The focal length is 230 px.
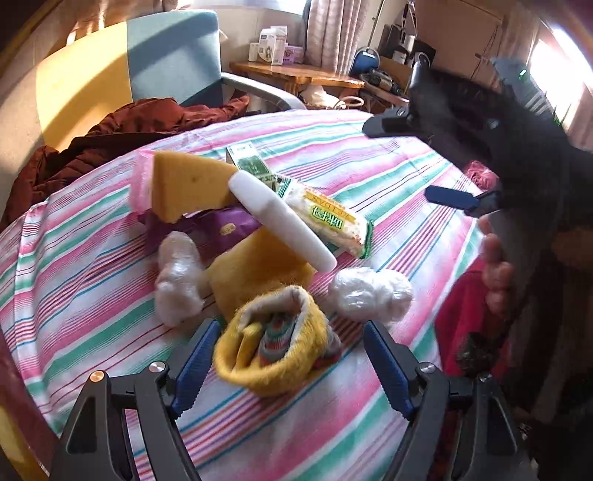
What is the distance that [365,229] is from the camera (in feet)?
0.751

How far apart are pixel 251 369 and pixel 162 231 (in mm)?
140

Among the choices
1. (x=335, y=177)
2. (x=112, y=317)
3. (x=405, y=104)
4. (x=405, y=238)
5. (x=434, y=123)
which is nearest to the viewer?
(x=434, y=123)

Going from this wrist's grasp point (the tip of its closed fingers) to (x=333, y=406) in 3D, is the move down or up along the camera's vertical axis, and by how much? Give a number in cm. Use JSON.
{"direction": "down", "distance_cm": 7.2}

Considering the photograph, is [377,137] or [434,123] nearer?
[434,123]

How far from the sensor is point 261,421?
0.125 m

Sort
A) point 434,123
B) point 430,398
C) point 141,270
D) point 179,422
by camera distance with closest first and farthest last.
point 430,398, point 434,123, point 179,422, point 141,270

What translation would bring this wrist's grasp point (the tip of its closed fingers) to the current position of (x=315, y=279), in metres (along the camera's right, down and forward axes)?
(0.021, -0.016, 0.072)

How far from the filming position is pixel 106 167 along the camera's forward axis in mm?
254

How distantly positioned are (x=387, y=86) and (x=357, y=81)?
0.501 m

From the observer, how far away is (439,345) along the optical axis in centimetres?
17.4

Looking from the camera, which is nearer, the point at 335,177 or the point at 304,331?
the point at 304,331

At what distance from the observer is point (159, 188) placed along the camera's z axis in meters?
0.149

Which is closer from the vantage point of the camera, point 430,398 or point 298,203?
point 430,398

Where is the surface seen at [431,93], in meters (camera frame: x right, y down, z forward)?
(0.066, -0.078, 0.071)

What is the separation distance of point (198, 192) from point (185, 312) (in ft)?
0.317

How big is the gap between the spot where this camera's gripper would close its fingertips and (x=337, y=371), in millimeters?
66

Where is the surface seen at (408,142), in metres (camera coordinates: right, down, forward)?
(0.304, -0.301, 0.478)

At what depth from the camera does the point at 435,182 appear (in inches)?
14.87

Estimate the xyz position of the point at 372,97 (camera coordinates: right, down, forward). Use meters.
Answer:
(0.603, -1.196, 1.306)

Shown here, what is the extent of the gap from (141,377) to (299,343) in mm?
71

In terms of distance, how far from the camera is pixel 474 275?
17.1 centimetres

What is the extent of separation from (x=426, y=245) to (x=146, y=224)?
0.317 meters

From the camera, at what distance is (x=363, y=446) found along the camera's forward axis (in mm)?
119

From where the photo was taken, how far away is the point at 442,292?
0.214m

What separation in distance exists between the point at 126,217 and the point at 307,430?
27.0 centimetres

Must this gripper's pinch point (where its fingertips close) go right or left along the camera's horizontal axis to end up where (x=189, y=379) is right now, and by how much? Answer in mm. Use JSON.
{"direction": "left", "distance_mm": 41}
